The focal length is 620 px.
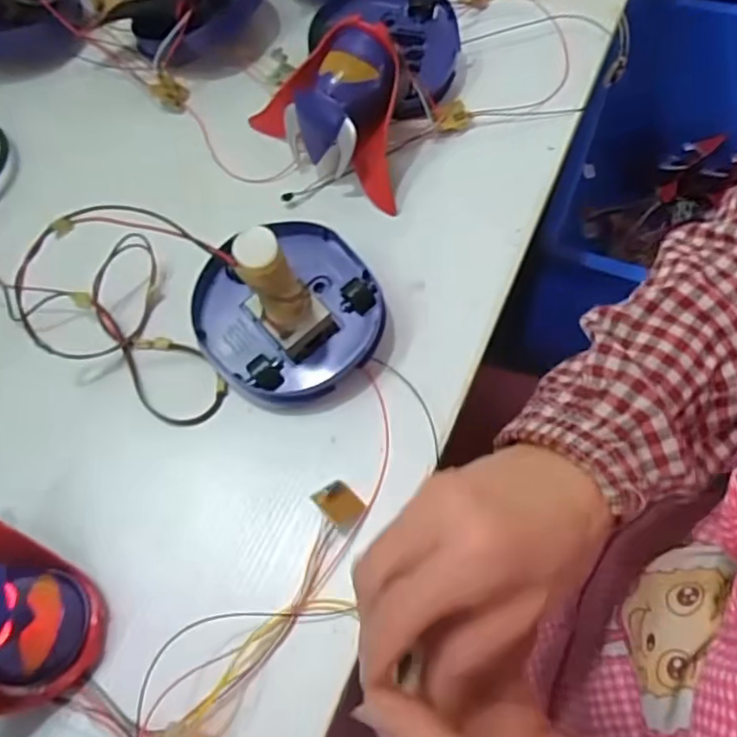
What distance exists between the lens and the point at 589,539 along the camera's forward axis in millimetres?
246

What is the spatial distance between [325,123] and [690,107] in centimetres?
59.1

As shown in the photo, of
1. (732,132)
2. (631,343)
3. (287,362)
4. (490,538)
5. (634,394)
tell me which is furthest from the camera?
(732,132)

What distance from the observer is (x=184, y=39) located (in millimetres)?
470

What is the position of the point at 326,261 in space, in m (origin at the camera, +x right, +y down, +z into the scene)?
(-0.025, -0.065, 0.379)

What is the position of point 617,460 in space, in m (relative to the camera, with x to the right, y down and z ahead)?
(0.103, 0.038, 0.255)

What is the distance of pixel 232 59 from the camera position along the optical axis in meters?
0.498

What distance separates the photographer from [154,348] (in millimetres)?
383

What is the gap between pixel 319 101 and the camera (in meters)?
0.394

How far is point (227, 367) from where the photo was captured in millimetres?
358

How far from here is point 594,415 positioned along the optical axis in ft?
0.882

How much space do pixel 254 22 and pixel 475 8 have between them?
0.585ft

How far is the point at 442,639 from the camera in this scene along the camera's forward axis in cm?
24.3

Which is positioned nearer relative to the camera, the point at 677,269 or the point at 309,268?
the point at 677,269

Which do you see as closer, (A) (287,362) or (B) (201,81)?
(A) (287,362)

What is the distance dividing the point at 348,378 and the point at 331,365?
0.041 feet

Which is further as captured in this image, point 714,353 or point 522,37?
point 522,37

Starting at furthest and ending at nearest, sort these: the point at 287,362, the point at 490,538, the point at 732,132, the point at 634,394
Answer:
the point at 732,132 → the point at 287,362 → the point at 634,394 → the point at 490,538

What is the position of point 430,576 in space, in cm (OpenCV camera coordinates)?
(2.3, 7.8, 23.2)

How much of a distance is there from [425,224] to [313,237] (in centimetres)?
8.4

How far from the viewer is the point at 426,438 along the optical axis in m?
0.353

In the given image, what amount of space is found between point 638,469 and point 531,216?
21.6 cm

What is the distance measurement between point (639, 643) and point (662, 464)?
0.111 meters
